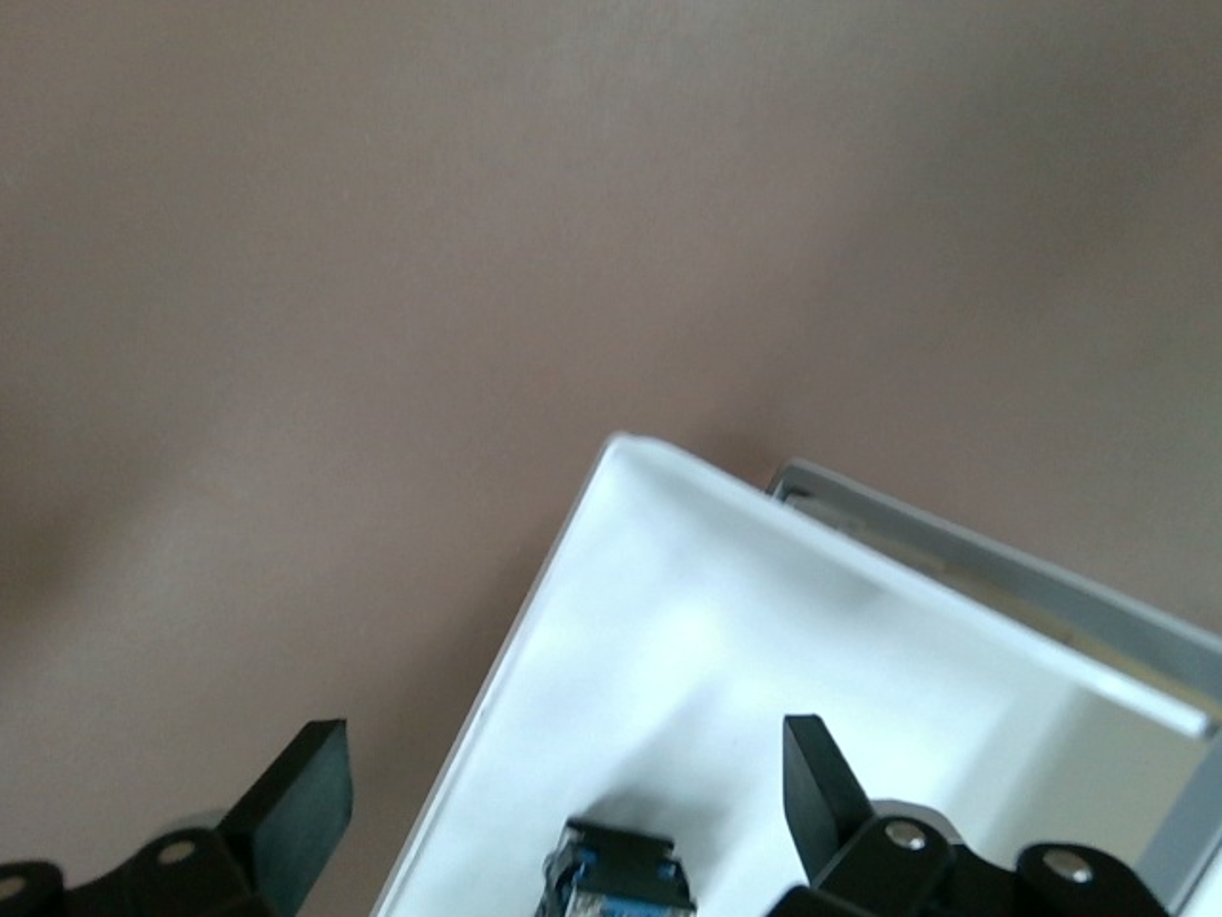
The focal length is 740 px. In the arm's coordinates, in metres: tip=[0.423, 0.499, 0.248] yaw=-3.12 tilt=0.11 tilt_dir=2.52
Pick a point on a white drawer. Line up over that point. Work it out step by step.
White drawer: at (764, 650)
Where the gripper would land: (562, 668)
Offset right in the image ≈ 0.057 m
Offset up in the image ≈ -0.002 m
Image right, in the arm's axes = (cos(yaw), sin(yaw)) = (cos(-3.12), sin(-3.12)) = (-1.000, -0.022)
Image up, in the arm's axes = (-sin(yaw), cos(yaw)) = (0.022, -1.000)
Move = offset right × image right + offset up × image up = 0.057 × (-1.000, -0.022) + (-0.002) × (0.022, -1.000) = (-0.057, 0.001) m
New position = tip + move = (0.423, 0.499) + (-0.057, 0.001) = (0.366, 0.500) m
Distance to move = √((-0.057)² + 0.001²) = 0.057 m
Lined up already (within 0.02 m)? 0.057 ≥ 0.02, so no
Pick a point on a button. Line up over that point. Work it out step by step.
Button: at (621, 883)
Where the gripper would land: (562, 668)
Offset right in the image ≈ 0.014 m
Offset up in the image ≈ -0.058 m
Image right, in the arm's axes = (cos(yaw), sin(yaw)) = (cos(-3.12), sin(-3.12)) = (-1.000, -0.022)
Image up, in the arm's axes = (-sin(yaw), cos(yaw)) = (0.022, -1.000)
Move = offset right × image right + offset up × image up = 0.014 × (-1.000, -0.022) + (-0.058) × (0.022, -1.000) = (-0.015, 0.058) m
New position = tip + move = (0.423, 0.499) + (-0.015, 0.058) = (0.408, 0.557) m
Distance to move = √((-0.015)² + 0.058²) = 0.060 m
Lined up already (within 0.02 m)? 0.060 ≥ 0.02, so no
